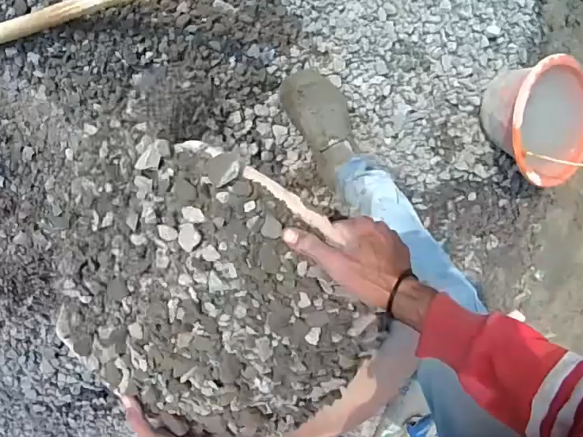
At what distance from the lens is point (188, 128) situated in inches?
37.06

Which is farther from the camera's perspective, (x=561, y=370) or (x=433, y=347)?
(x=433, y=347)

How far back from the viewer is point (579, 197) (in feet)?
4.581

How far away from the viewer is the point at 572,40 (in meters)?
1.180

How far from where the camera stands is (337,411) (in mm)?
689

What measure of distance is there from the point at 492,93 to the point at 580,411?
2.948ft

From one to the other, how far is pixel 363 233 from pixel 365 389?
12.15 inches

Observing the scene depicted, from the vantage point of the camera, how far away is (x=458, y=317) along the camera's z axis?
41.8 centimetres

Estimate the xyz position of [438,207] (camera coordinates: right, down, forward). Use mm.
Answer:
(401, -21, 1294)

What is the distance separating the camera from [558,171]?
3.339ft

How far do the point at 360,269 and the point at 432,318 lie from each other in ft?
0.275

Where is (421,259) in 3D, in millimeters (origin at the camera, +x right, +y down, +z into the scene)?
(203, 69, 746)

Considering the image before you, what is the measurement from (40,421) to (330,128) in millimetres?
1164

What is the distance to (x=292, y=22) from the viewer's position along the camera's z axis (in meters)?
0.934

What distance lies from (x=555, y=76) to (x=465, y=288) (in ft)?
1.806

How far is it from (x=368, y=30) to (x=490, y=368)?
74.0 centimetres

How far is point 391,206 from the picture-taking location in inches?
34.70

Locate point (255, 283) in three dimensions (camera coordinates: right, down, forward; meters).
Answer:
(-0.036, 0.068, 0.504)

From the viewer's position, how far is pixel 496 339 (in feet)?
1.287
